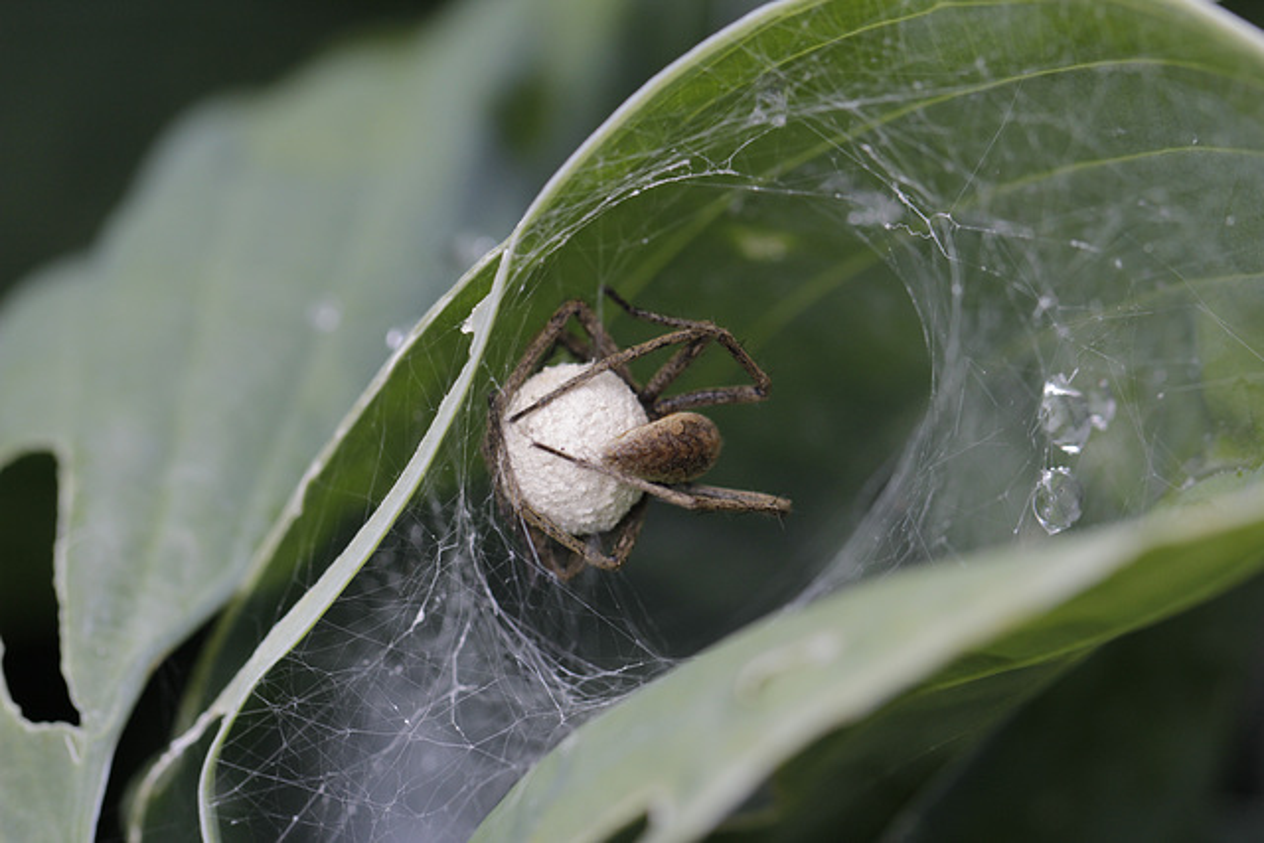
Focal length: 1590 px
A string stretched from the spider at [611, 439] to the water droplet at [1065, 415] would measure 3.1 centimeters.
The scene depth at the water droplet at [1065, 415] is 10.7 centimeters.
The z-distance from the camera to the spider at [611, 439] is 10.9 centimeters.
From where the picture was taken, the point at [937, 293] is about 11.4 centimeters away.
From the camera's viewpoint, the farther of the point at [72, 16] and the point at [1103, 81] is the point at [72, 16].
Straight-line distance, the point at [585, 263] to the point at [937, 293]: 2.6 centimeters.
